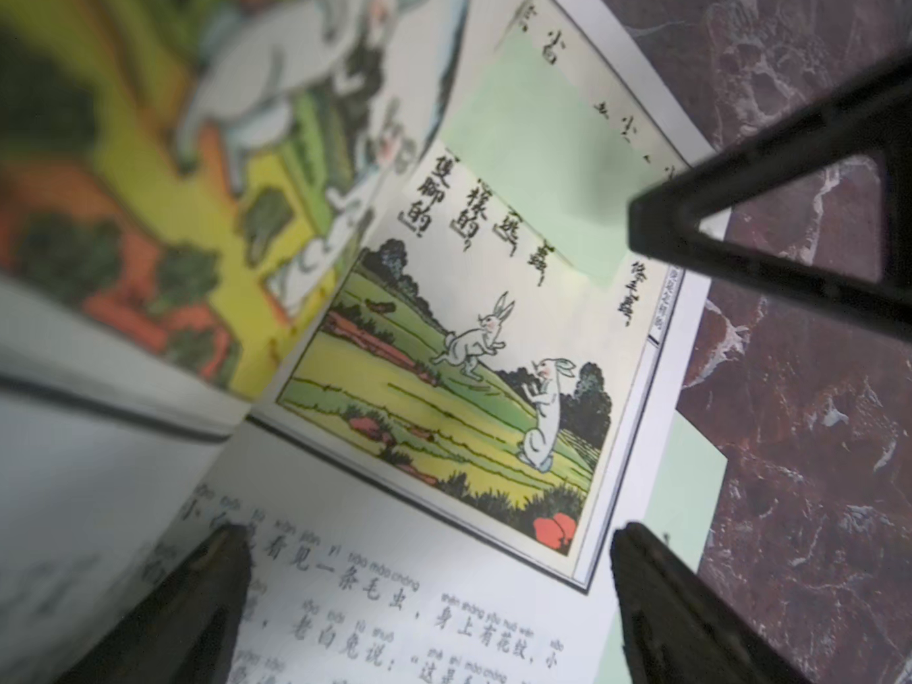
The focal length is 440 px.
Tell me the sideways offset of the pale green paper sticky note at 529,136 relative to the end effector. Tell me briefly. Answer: About 0.033 meters right, I think.
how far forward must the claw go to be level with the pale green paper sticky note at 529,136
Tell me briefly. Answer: The pale green paper sticky note at 529,136 is 0.091 meters ahead.
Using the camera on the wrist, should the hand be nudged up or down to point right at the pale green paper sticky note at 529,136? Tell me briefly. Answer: Go up to aim at the pale green paper sticky note at 529,136.
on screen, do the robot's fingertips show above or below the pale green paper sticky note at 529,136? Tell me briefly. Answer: In the photo, the robot's fingertips are below the pale green paper sticky note at 529,136.
